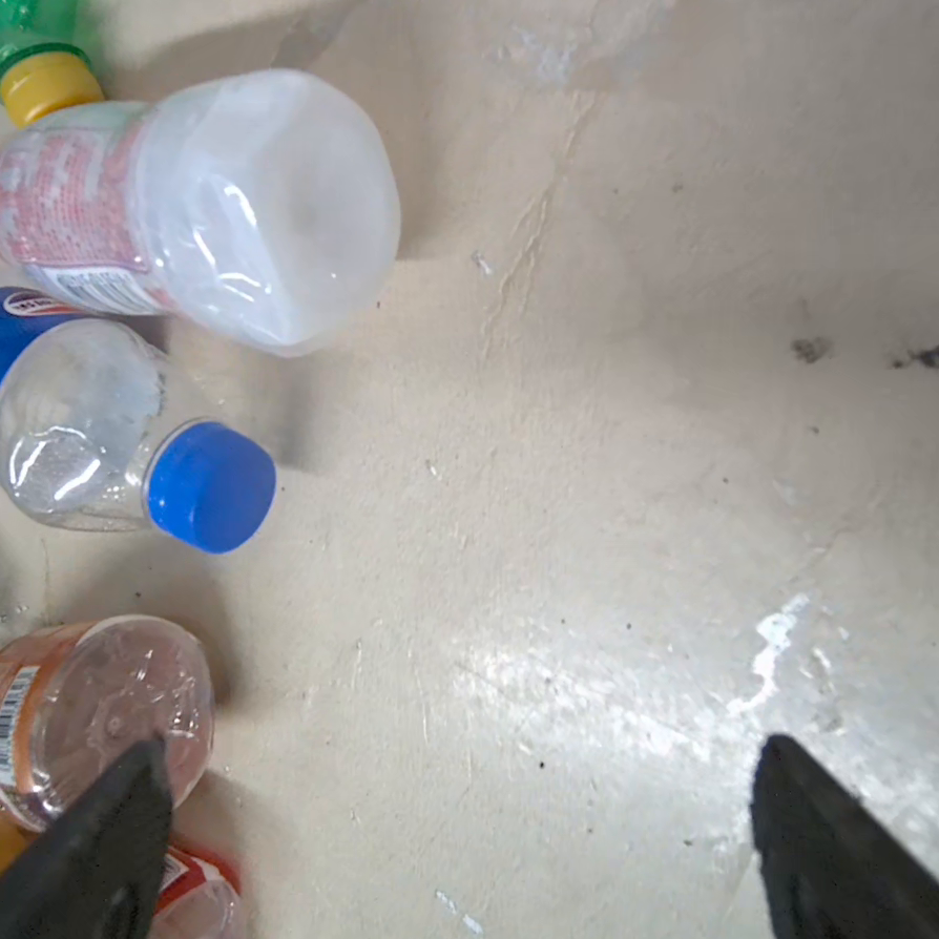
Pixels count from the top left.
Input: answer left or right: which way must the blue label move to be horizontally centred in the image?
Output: Right
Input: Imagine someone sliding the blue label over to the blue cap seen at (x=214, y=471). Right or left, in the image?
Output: Right
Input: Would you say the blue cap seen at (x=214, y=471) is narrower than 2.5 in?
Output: Yes
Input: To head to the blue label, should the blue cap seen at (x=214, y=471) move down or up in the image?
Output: Up
